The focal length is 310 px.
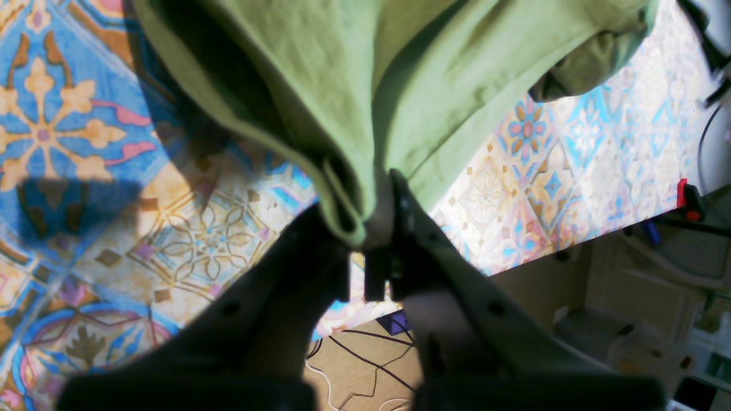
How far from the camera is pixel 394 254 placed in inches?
3.93

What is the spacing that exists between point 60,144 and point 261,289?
5.96 inches

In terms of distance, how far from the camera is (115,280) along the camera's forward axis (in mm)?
162

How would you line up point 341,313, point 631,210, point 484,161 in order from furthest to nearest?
1. point 631,210
2. point 484,161
3. point 341,313

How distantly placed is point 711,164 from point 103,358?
105.7 cm

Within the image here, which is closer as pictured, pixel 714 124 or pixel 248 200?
pixel 248 200

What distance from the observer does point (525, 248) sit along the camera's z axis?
1.177 feet

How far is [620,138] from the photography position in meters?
0.43

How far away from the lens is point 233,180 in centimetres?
18.3

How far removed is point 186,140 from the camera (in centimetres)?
16.8

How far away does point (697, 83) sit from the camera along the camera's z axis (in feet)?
1.81

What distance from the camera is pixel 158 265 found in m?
0.17

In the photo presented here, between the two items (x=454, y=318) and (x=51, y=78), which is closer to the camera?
(x=454, y=318)

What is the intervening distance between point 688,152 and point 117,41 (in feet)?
2.81

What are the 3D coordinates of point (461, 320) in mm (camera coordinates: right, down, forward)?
(19, 23, 64)

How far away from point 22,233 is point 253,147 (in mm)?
113

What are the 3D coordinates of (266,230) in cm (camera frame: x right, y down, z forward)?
(-6.7, 1.4, 19.8)
